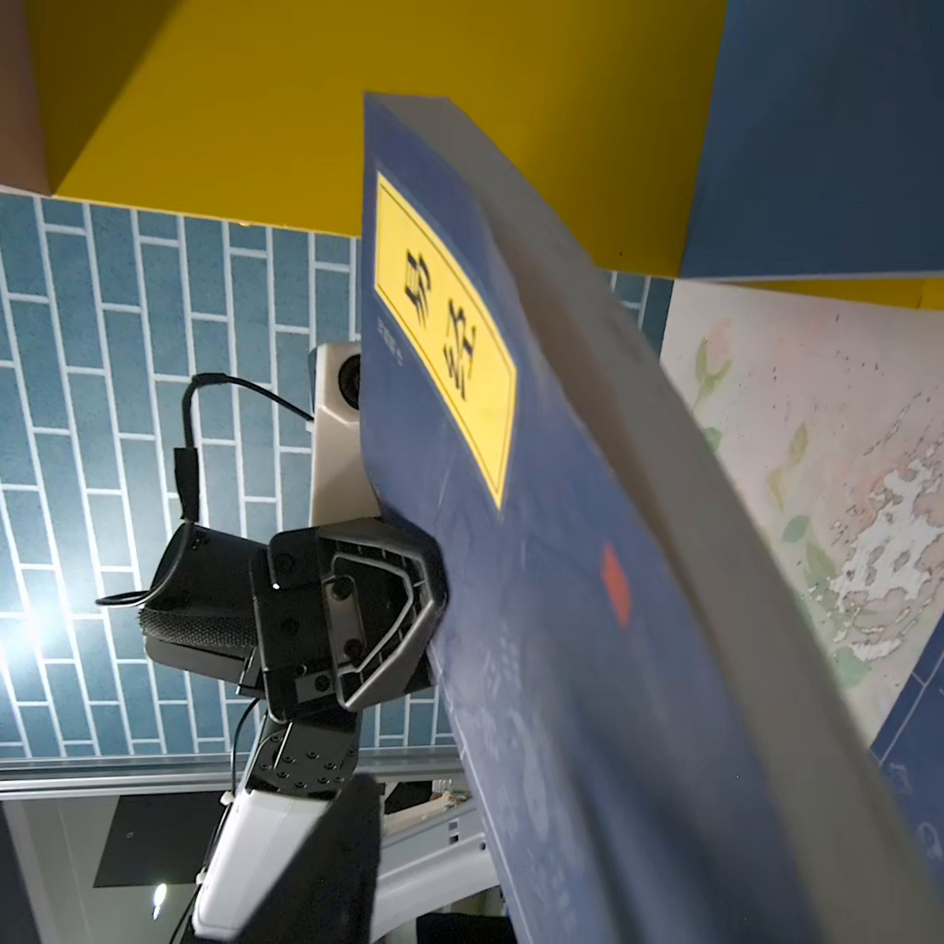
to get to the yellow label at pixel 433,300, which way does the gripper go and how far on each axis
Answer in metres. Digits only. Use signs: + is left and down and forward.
[+0.013, -0.071, +0.054]
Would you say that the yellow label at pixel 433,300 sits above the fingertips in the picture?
yes
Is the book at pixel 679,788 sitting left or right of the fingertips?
right
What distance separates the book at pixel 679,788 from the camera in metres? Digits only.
0.067
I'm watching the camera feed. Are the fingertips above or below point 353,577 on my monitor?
below
